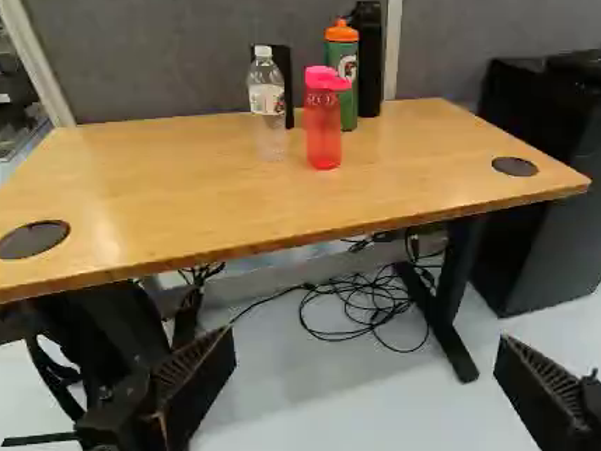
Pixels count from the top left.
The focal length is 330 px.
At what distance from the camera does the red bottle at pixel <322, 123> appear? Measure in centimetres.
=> 64.0 centimetres
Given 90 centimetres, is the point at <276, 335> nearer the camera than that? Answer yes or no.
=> no
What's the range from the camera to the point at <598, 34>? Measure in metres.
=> 1.054 metres
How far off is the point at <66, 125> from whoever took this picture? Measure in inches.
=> 38.1 inches
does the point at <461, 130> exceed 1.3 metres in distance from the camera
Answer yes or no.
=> no
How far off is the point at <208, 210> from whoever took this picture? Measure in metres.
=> 0.595 metres
